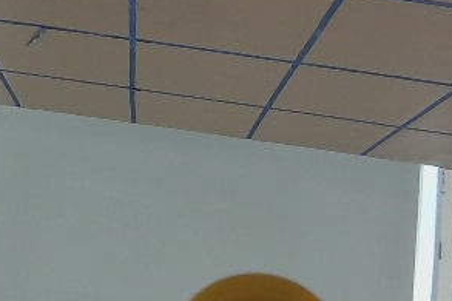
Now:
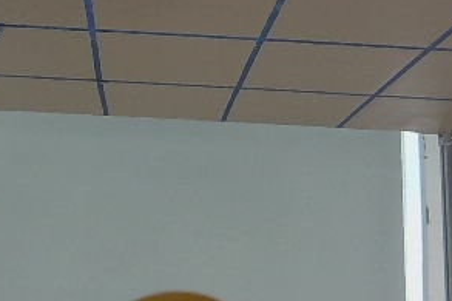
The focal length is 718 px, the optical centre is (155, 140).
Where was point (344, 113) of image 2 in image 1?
[369, 142]
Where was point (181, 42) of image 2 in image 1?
[217, 58]
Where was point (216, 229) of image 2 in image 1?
[228, 245]
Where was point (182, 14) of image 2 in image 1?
[223, 32]
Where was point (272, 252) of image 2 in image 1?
[281, 273]
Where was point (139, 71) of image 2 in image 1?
[172, 83]
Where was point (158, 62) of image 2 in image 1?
[192, 76]
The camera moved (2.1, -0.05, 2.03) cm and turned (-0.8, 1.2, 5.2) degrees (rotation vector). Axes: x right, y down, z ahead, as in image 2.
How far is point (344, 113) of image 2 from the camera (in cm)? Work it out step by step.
Match in image 1: (369, 142)
Lens distortion: small
Corrected for the turn = (369, 142) rotated by (0.8, -1.2, -5.2) degrees = (352, 113)
Parallax in x = 352 - 344 = 8 px, too small to triangulate
Estimated depth: about 137.9 cm
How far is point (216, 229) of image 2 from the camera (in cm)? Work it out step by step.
Match in image 1: (228, 245)
Lens distortion: small
Corrected for the turn = (228, 245) rotated by (0.8, -1.2, -5.2) degrees = (221, 228)
Parallax in x = 221 - 216 = 5 px, too small to triangulate
Estimated depth: about 262.7 cm
